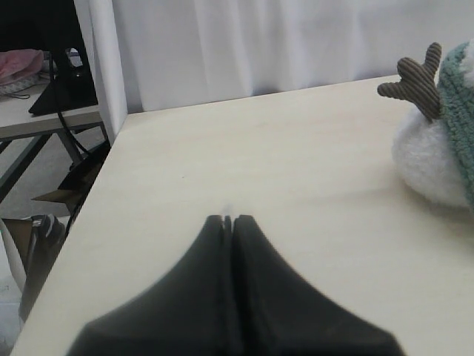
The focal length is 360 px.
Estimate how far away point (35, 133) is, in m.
0.812
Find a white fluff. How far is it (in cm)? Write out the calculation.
Pixel: (424, 159)
Opposite edges: (409, 112), (438, 202)
Span in the image = sqrt((438 - 409)**2 + (202 - 112)**2) = 95 px
Actual span ~ 9.3 cm
Depth = focal length * actual span / span in the image = 360 * 9.3 / 95 = 35.2 cm
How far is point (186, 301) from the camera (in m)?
0.066
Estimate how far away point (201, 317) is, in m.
0.059
